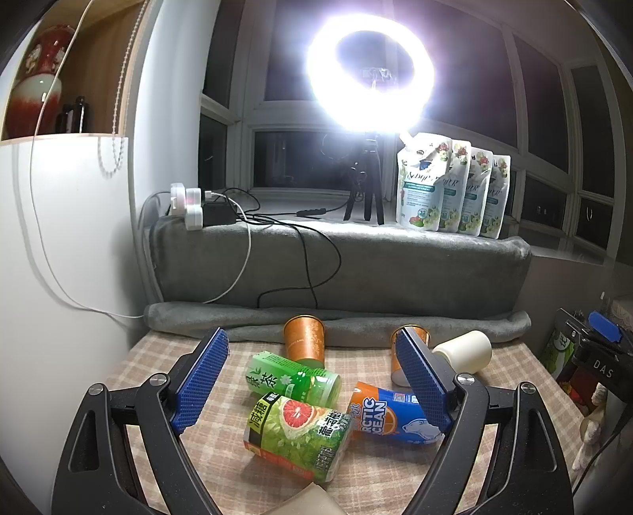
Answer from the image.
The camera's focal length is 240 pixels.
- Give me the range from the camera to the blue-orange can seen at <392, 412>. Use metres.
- 0.230 m
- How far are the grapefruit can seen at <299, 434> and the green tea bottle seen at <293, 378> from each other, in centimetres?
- 9.6 cm
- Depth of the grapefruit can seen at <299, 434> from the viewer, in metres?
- 0.187 m
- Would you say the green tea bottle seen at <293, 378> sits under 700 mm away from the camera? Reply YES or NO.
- YES
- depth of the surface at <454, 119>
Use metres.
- 0.972 m
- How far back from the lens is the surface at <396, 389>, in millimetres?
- 327 mm
